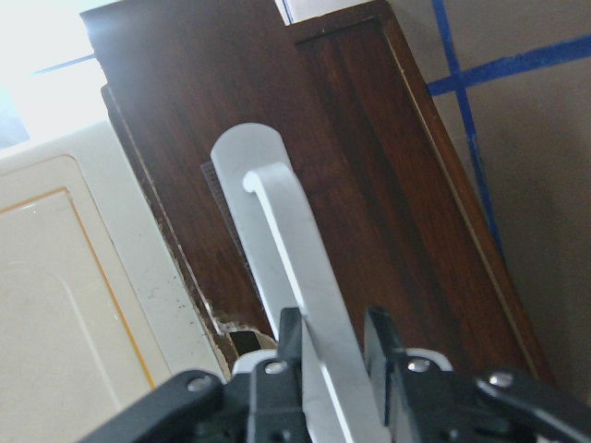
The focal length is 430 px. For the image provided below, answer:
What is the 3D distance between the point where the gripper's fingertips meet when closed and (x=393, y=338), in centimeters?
3.5

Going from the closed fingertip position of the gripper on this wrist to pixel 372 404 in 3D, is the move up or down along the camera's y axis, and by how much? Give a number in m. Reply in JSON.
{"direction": "down", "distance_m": 0.024}

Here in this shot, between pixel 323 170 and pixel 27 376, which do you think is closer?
pixel 323 170

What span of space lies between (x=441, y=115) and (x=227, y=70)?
179mm

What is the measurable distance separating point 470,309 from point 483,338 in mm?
22

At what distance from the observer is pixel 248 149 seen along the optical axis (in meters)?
0.164

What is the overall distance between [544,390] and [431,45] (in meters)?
0.245

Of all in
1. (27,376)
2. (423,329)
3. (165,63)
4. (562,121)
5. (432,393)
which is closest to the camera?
(432,393)

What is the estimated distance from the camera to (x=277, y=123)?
18.3cm

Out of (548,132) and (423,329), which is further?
(423,329)

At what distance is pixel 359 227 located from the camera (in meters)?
0.191

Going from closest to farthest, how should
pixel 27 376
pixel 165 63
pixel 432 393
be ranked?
pixel 432 393 → pixel 165 63 → pixel 27 376

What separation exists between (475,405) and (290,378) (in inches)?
1.67

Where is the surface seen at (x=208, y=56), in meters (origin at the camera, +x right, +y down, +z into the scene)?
(-0.040, -0.068, 0.181)

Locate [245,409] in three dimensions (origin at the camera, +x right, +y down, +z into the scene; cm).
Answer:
(-1.2, 3.8, 8.6)

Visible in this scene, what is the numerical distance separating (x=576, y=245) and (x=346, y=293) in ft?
0.501

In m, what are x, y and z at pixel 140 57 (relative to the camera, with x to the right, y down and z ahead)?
(-0.066, -0.066, 0.175)

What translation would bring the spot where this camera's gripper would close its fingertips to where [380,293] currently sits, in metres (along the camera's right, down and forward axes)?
(0.023, -0.005, 0.034)

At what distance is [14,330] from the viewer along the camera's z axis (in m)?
0.245

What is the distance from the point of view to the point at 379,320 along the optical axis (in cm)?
14.1

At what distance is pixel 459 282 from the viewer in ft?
0.979

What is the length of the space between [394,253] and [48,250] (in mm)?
214

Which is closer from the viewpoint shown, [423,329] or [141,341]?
[141,341]

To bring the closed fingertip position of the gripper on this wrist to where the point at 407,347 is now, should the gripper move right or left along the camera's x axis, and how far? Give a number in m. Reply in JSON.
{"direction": "right", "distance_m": 0.058}

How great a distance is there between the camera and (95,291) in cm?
25.6

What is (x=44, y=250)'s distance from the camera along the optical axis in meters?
0.253

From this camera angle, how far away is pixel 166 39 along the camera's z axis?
17.7 cm
